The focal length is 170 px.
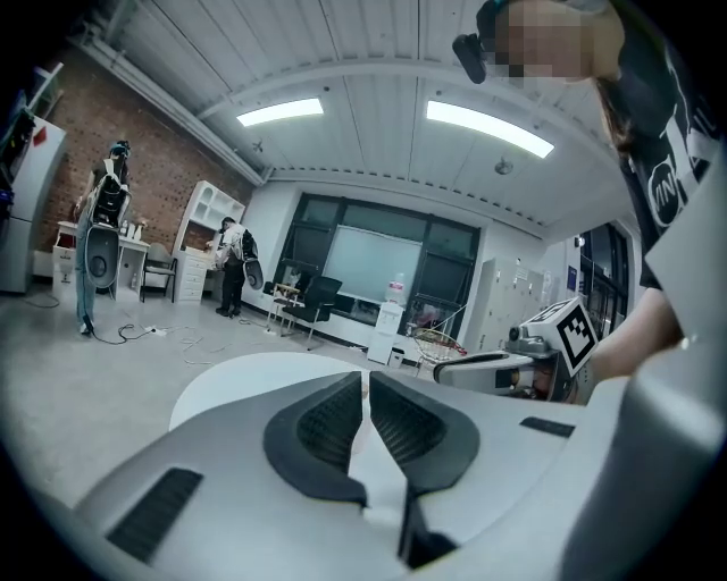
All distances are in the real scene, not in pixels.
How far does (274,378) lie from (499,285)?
255.1 cm

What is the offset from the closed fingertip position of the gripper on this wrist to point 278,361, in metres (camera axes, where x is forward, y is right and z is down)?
(0.334, -0.252, 0.155)

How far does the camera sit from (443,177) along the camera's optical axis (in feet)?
7.154

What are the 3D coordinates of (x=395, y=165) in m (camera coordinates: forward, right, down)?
(2.237, 0.479, -1.870)

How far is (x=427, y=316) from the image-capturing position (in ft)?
9.221

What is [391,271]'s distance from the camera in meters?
2.933

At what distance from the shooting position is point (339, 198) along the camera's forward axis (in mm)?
3155

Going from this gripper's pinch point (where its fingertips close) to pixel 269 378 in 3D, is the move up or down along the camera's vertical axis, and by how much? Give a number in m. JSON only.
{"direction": "down", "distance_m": 0.178}

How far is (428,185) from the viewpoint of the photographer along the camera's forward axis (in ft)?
8.162

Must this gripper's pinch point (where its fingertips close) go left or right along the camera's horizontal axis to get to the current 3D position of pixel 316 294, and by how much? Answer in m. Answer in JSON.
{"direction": "left", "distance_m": 0.690}

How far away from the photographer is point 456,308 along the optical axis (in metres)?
2.744

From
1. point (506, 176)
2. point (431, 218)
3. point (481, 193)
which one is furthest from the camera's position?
point (431, 218)

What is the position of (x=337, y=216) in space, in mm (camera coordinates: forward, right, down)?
(3091, -492, -1385)

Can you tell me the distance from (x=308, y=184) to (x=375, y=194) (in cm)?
130.4

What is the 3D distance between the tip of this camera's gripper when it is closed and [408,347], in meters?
2.670

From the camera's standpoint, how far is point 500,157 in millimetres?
1408

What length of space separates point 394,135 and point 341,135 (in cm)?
73.3

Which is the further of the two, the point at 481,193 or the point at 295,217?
the point at 295,217

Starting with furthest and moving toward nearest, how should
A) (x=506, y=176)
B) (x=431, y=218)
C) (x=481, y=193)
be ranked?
(x=431, y=218) → (x=481, y=193) → (x=506, y=176)

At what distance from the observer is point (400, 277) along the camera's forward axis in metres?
2.361

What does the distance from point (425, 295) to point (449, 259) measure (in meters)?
0.769

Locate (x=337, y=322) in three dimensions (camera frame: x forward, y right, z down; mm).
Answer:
(2680, -413, 536)

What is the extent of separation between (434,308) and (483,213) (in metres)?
1.785

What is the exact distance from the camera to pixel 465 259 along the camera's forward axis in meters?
2.711

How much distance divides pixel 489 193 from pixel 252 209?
4371 millimetres

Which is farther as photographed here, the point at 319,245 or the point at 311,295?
the point at 319,245
